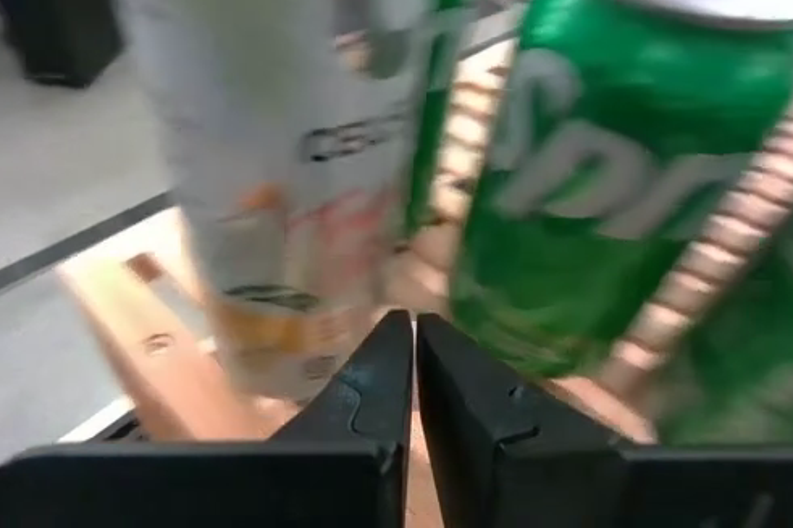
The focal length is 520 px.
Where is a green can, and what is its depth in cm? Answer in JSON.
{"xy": [658, 76], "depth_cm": 9.8}
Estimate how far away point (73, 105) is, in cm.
191.7
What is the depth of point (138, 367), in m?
0.172
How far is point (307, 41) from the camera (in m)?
0.084
